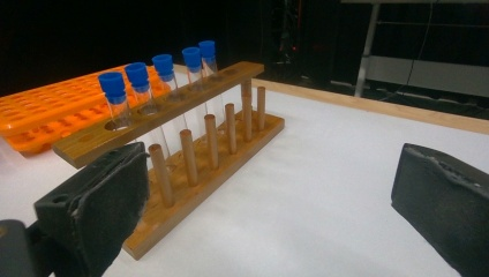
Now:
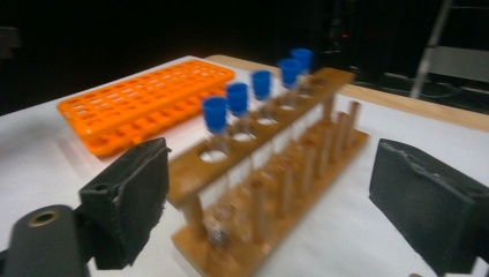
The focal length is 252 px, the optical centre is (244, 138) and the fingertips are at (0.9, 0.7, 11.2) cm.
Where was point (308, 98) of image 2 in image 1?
[216, 83]
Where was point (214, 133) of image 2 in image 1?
[115, 104]
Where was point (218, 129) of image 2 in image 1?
[119, 101]
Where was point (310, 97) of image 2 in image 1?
[218, 83]
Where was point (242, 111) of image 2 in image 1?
[144, 86]
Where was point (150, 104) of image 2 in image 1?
[80, 101]
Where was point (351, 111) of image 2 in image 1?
[258, 97]
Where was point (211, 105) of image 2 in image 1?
[107, 77]
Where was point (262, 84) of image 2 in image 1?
[164, 65]
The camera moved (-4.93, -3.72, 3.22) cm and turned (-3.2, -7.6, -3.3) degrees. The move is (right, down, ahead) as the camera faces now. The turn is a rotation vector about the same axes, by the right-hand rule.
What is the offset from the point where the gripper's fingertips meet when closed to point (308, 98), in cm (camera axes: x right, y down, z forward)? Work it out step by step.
In image 1: (216, 83)
Lens distortion: small
Without the rotation = (216, 83) rotated by (3.2, 7.6, 3.3) degrees = (253, 68)
Disparity in x = 253 - 308 = -55 px
Pixels from centre = 253 - 244 = 9 px
Depth = (focal length * move right - pixels from centre * move ahead) / disparity = (252 * (-4.93) - 9 * 3.22) / (-55) = (-1242.36 - 28.98) / (-55) = -1271.34 / (-55) = 23.1 cm
Right of the camera = (x - centre x) * depth / focal length = (308 - 244) * 23.1 / 252 = 5.9 cm
Down from the camera = (y - centre y) * depth / focal length = (98 - 138) * 23.1 / 252 = -3.7 cm
From the fingertips = (right, down, depth) - fingertips = (5.9, -3.7, 23.1) - (0.9, 0.7, 11.2) = (5.0, -4.4, 11.9) cm
Between the fingers? no
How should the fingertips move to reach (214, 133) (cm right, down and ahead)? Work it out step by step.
In image 1: (115, 104)
Lens distortion: small
Without the rotation = (115, 104) rotated by (3.2, 7.6, 3.3) degrees = (156, 86)
Disparity in x = 156 - 214 = -58 px
Pixels from centre = 156 - 244 = -88 px
Depth = (focal length * move right - pixels from centre * move ahead) / disparity = (252 * (-4.93) - (-88) * 3.22) / (-58) = (-1242.36 - (-283.36)) / (-58) = -959 / (-58) = 16.5 cm
Right of the camera = (x - centre x) * depth / focal length = (214 - 244) * 16.5 / 252 = -2.0 cm
Down from the camera = (y - centre y) * depth / focal length = (133 - 138) * 16.5 / 252 = -0.3 cm
From the fingertips = (right, down, depth) - fingertips = (-2.0, -0.3, 16.5) - (0.9, 0.7, 11.2) = (-2.9, -1.0, 5.3) cm
Between the fingers? no
